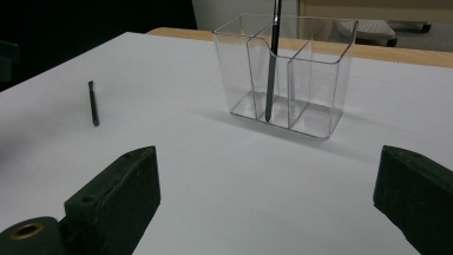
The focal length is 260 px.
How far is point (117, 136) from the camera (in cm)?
32.0
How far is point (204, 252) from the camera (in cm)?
19.5
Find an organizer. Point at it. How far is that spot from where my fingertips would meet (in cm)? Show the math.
Where the fingertips would meet: at (263, 156), depth ≈ 11.2 cm
Organizer: at (299, 112), depth ≈ 26.1 cm
Forward = object depth − fingertip depth = 26.1 − 11.2 = 14.9 cm
Right of the fingertips ≈ 4.8 cm
Down from the fingertips ≈ -3.6 cm
Total distance = √(forward² + right² + down²) = √(14.9² + 4.8² + (-3.6)²) = 16.1 cm
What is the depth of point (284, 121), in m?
0.279
